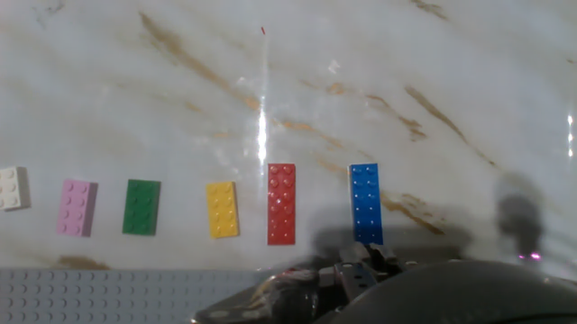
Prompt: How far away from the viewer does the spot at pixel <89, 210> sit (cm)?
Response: It's 24.5 cm away.

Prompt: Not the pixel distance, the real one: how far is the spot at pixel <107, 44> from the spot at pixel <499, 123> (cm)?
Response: About 24.8 cm.

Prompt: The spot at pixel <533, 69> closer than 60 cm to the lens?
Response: Yep

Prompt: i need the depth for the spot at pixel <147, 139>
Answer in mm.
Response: 252 mm from the camera.

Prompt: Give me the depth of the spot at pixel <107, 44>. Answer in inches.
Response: Roughly 10.1 in.

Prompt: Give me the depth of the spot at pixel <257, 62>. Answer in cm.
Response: 25.5 cm from the camera.

